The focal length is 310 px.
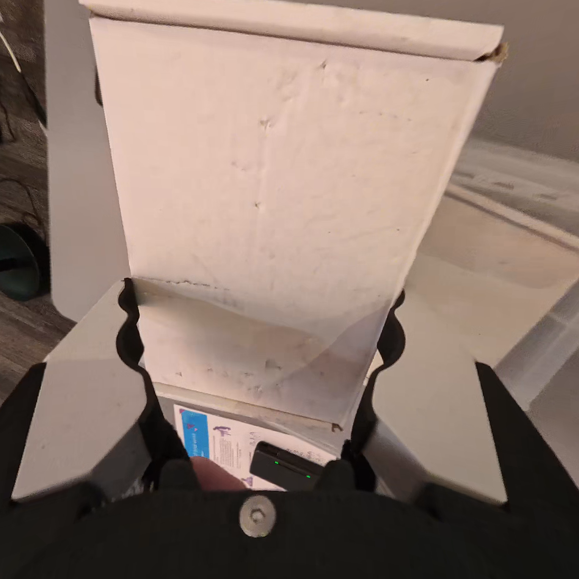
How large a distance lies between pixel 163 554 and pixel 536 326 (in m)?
0.264

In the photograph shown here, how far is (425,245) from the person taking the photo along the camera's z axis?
0.713 feet

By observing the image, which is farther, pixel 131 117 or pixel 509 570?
pixel 131 117

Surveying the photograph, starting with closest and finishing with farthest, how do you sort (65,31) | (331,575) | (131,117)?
(331,575)
(131,117)
(65,31)

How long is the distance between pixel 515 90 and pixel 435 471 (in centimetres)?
26.8

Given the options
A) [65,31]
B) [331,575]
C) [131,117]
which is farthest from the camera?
[65,31]

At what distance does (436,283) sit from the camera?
0.731ft

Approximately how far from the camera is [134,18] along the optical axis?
8.0cm

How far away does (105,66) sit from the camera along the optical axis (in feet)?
0.277

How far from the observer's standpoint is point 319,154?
92 millimetres

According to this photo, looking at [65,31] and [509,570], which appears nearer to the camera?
[509,570]

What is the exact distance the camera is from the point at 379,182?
0.309 ft

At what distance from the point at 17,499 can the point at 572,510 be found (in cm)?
9.8

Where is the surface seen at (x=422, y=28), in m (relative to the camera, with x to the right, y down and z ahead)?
(0.030, -0.059, 0.076)

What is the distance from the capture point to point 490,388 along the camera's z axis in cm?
8.0

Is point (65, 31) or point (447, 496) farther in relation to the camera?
point (65, 31)

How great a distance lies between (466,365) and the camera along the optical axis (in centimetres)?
8.7

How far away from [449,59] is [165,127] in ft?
0.249

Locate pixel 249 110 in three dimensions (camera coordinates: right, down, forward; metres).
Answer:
(-0.012, -0.050, 0.088)

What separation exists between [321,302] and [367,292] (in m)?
0.016

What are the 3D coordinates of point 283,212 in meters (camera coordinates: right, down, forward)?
(-0.002, -0.025, 0.101)

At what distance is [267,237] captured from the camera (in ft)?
0.346

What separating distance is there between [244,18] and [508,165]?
0.642 ft
